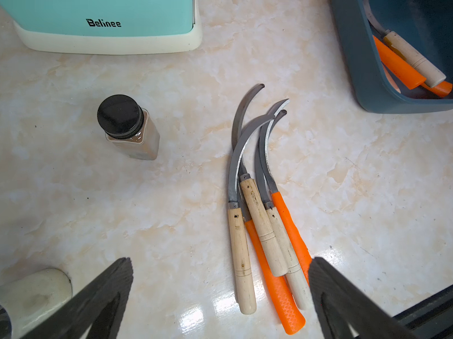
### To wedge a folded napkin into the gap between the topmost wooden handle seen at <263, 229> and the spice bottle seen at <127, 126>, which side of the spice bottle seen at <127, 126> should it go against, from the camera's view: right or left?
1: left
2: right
2

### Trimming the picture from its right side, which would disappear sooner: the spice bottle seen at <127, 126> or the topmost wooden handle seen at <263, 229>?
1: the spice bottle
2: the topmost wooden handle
2

